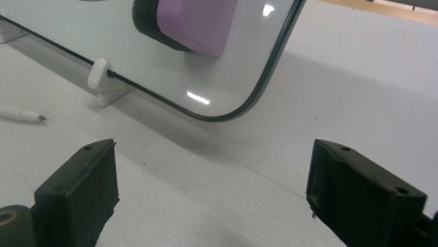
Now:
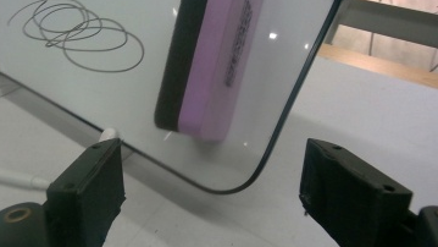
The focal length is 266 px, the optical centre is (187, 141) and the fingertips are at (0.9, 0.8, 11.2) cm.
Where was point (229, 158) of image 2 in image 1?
[225, 80]
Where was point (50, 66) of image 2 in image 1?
[45, 2]
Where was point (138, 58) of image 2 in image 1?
out of view
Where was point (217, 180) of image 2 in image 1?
[211, 105]
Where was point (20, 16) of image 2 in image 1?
out of view
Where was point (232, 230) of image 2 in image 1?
[228, 166]
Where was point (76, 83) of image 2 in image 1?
[68, 17]
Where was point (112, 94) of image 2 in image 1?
[103, 23]
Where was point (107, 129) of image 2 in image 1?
[98, 59]
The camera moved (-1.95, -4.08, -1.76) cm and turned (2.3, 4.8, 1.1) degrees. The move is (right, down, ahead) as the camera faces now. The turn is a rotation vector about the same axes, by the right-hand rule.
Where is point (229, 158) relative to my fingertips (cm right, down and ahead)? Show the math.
Match in image 1: (225, 80)
Lens distortion: small
With the camera's turn undone = (225, 80) rotated by (-2.3, -4.8, -1.1) degrees = (201, 91)
Parallax in y = 91 - 158 = -67 px
Pixels from centre = 91 - 141 = -50 px
Depth = (focal length × move down - pixels from centre × move ahead) / parallax = (266 × (-4.08) - (-50) × (-1.76)) / (-67) = (-1085.28 - 88) / (-67) = -1173.28 / (-67) = 17.5 cm
Right of the camera = (x - centre x) × depth / focal length = (229 - 187) × 17.5 / 266 = 2.8 cm
Down from the camera = (y - centre y) × depth / focal length = (158 - 141) × 17.5 / 266 = 1.1 cm
From the fingertips = (right, down, depth) - fingertips = (2.8, 1.1, 17.5) - (0.9, 0.8, 11.2) = (1.9, 0.3, 6.3) cm
Would closing now pinch that exact spot? no
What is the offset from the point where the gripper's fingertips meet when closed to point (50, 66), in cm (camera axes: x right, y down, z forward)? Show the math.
Match in image 1: (45, 2)
Lens distortion: small
With the camera's turn undone = (45, 2) rotated by (-2.3, -4.8, -1.1) degrees = (16, 12)
Parallax in y = 12 - 66 = -54 px
Pixels from centre = 12 - 141 = -129 px
Depth = (focal length × move down - pixels from centre × move ahead) / parallax = (266 × (-4.08) - (-129) × (-1.76)) / (-54) = (-1085.28 - 227.04) / (-54) = -1312.32 / (-54) = 24.3 cm
Right of the camera = (x - centre x) × depth / focal length = (50 - 187) × 24.3 / 266 = -12.5 cm
Down from the camera = (y - centre y) × depth / focal length = (66 - 141) × 24.3 / 266 = -6.9 cm
From the fingertips = (right, down, depth) - fingertips = (-12.5, -6.9, 24.3) - (0.9, 0.8, 11.2) = (-13.4, -7.7, 13.1) cm
Would closing now pinch that exact spot? no
